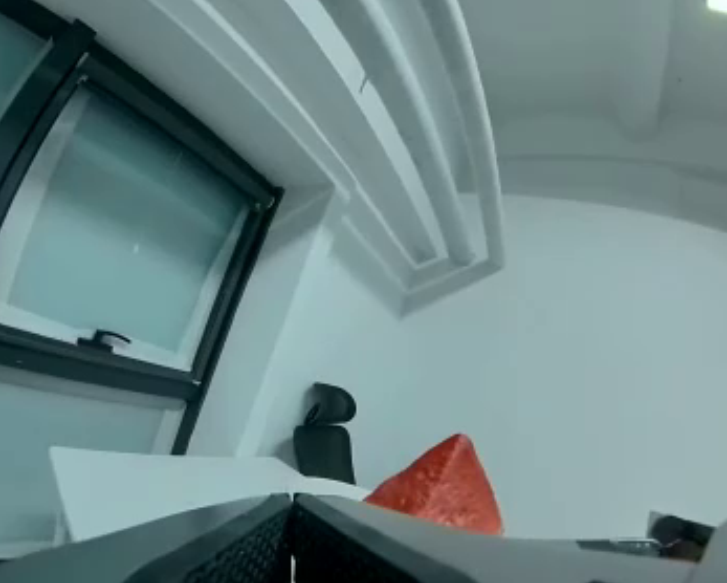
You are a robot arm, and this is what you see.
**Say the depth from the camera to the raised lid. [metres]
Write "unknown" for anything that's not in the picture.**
unknown

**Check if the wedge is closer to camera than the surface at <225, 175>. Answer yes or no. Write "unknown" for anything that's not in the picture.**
yes

